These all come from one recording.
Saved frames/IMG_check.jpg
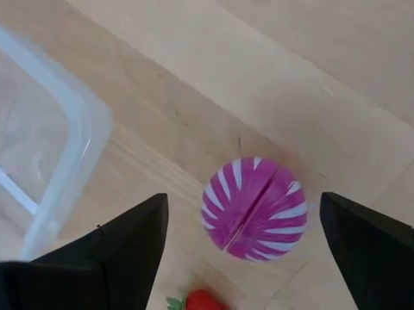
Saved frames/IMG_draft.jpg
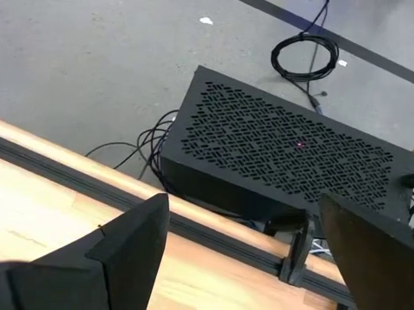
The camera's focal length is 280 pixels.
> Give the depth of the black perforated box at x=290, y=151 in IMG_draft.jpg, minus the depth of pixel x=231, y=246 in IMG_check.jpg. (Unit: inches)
20.2 inches
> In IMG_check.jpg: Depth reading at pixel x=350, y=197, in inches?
Roughly 6.0 inches
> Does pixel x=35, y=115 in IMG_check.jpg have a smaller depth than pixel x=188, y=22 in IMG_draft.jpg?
Yes
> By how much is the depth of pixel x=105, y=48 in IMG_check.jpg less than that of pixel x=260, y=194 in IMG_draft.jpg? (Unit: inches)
16.9 inches
